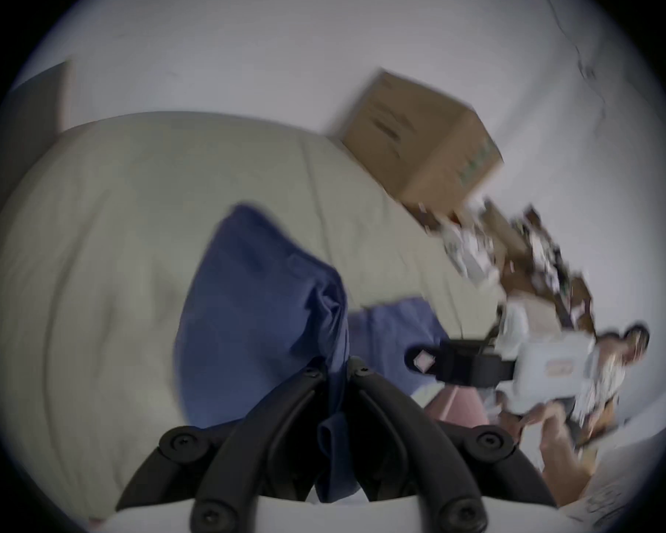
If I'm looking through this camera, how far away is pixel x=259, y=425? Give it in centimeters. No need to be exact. 5 cm
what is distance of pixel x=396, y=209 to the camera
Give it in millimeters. 738 mm
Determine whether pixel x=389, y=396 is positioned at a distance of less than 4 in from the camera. yes
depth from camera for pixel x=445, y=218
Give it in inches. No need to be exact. 42 in
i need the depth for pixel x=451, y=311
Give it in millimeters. 492 mm
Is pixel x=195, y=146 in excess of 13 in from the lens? yes
